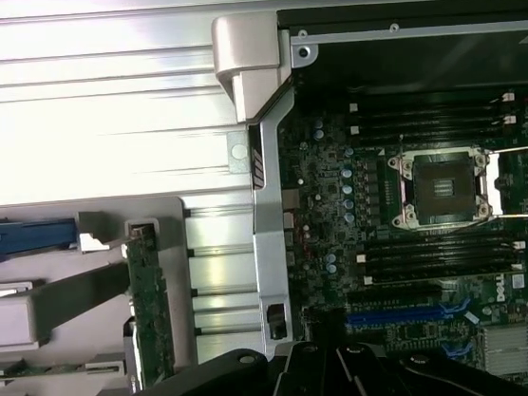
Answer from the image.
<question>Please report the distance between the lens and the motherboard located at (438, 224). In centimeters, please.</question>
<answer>Depth: 35cm.</answer>
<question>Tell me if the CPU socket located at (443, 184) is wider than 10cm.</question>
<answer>No</answer>
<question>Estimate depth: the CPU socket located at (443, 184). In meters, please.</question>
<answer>I'd say 0.35m.</answer>
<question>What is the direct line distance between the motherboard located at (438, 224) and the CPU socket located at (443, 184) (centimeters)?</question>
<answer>That's roughly 4cm.</answer>
